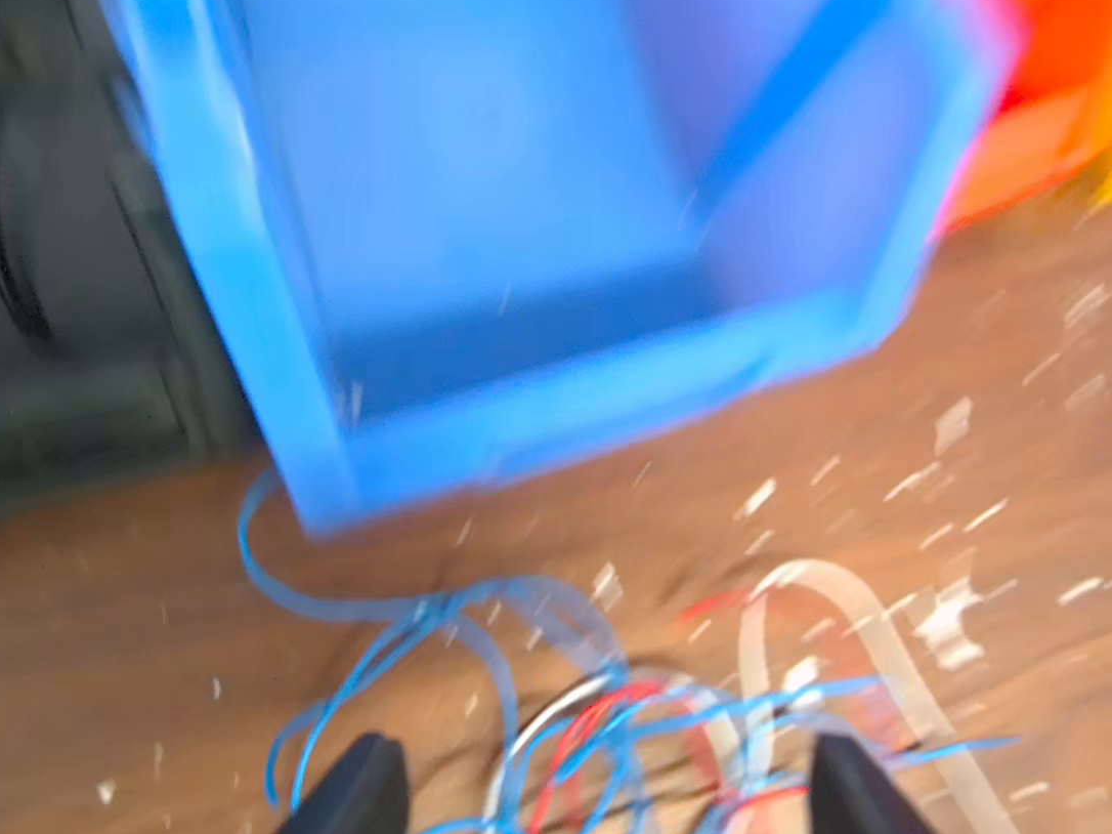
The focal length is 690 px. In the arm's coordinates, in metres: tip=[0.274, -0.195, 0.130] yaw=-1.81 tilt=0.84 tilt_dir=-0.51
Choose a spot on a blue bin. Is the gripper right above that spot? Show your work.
Blue bin: at (571, 54)
Spot straight below the gripper: (487, 681)
Offset right in the image: about 0.019 m
Offset up in the image: about 0.196 m
Image right, in the arm's axes = (cos(yaw), sin(yaw)) = (cos(-1.81), sin(-1.81)) = (-0.237, -0.972)
Image up, in the arm's axes = (-sin(yaw), cos(yaw)) = (0.972, -0.237)
Move = offset right * image right + offset up * image up = 0.019 * (-0.237, -0.972) + 0.196 * (0.972, -0.237) = (0.186, -0.065) m
Target = tip + move = (0.274, -0.195) + (0.186, -0.065) = (0.460, -0.260) m
Distance to move = sqrt(0.186^2 + (-0.065)^2) = 0.197 m
Lined up (within 0.02 m)? 0.197 >= 0.02, so no
